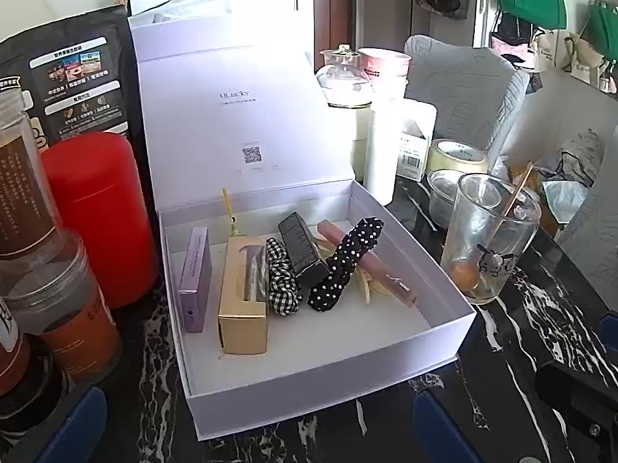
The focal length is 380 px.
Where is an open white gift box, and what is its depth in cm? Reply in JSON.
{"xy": [404, 352], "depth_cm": 24.8}
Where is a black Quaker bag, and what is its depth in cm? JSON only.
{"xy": [43, 77], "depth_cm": 29.2}
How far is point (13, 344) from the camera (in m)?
0.191
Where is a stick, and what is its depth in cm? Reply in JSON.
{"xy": [519, 187], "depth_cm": 29.1}
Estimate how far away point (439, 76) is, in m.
0.727
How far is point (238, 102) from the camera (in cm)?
40.9
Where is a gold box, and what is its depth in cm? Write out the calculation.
Location: (244, 297)
Opposite edges: (221, 294), (266, 294)
Size in the image = 266 - 221 = 45 px
Real size ≈ 3.6 cm
Distance from the camera = focal length * real size / size in the image = 380 * 3.6 / 45 = 30.4 cm
